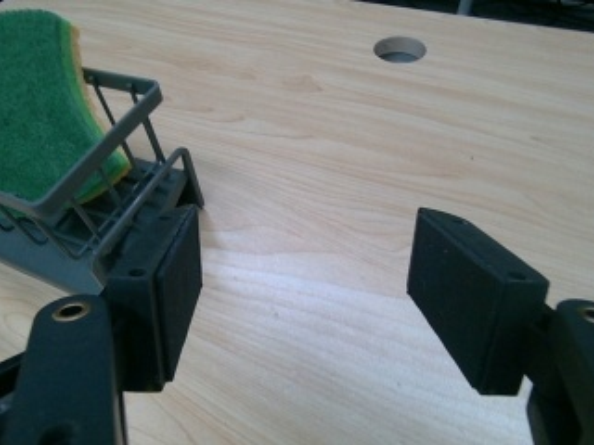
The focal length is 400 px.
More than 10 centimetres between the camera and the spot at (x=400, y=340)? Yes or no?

yes

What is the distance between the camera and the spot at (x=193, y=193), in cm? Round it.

27 centimetres

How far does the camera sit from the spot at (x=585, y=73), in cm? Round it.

37 centimetres

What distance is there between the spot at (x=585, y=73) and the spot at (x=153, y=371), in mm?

433 millimetres

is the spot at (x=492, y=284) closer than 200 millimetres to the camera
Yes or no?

yes

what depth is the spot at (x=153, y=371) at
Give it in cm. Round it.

7 centimetres

